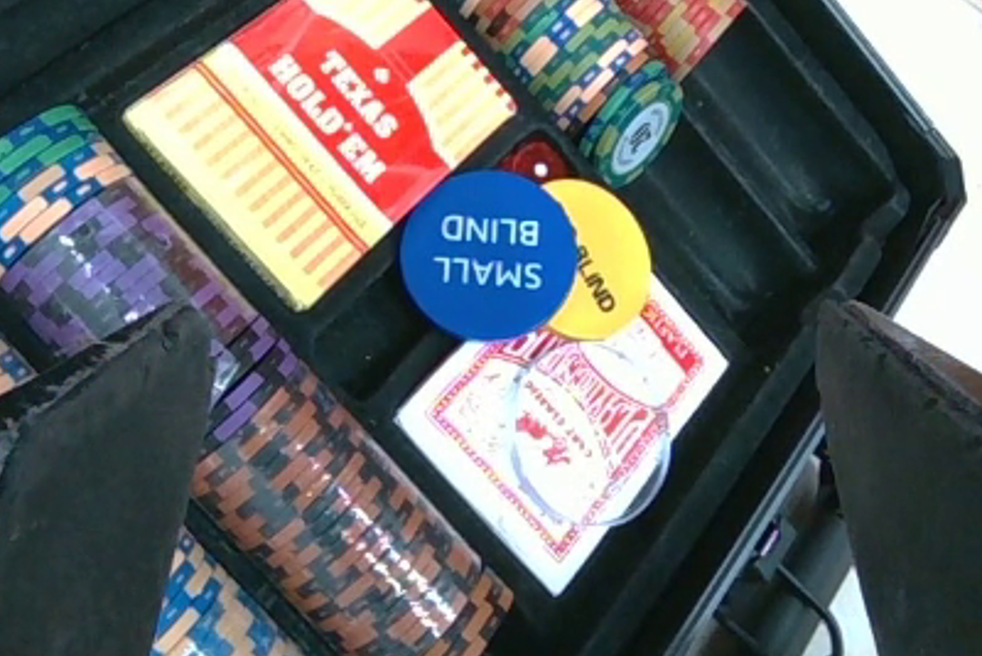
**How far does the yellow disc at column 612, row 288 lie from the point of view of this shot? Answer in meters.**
0.307 meters

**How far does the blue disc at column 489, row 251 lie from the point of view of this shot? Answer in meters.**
0.290 meters

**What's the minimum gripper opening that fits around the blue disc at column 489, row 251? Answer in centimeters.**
4.8 centimeters

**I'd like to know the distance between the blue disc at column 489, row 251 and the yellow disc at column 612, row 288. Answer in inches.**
1.6 inches

